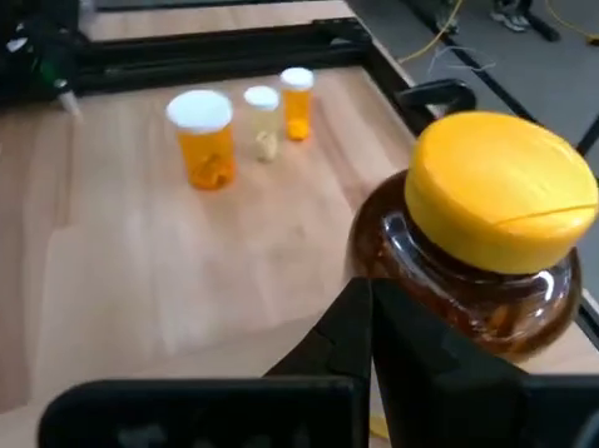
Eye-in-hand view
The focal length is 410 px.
To close the gap between the yellow cap at pixel column 471, row 204 and the white bottle at pixel column 262, row 99 by moving only the yellow cap at pixel column 471, row 204, which way should the arm slide it in the image, right or left?

left

Which is horizontally closer to the left edge of the image, the yellow cap at pixel column 471, row 204 or the small orange bottle at pixel column 198, row 109?

the small orange bottle

If you scatter-plot the objects' pixel coordinates on matplotlib's default y-up axes without inverting them, which of the yellow cap at pixel column 471, row 204 or the small orange bottle at pixel column 198, row 109 is plotted lower?

the small orange bottle

Suppose the yellow cap at pixel column 471, row 204 and the white bottle at pixel column 262, row 99 were aligned directly in front of the lens, one behind the other. Which would be hidden, the white bottle at pixel column 262, row 99 or the yellow cap at pixel column 471, row 204?

the white bottle

If a point cloud filter discards everything beyond a cutoff distance, which of the yellow cap at pixel column 471, row 204 or the small orange bottle at pixel column 198, row 109 could survive while the other is cut?

the yellow cap

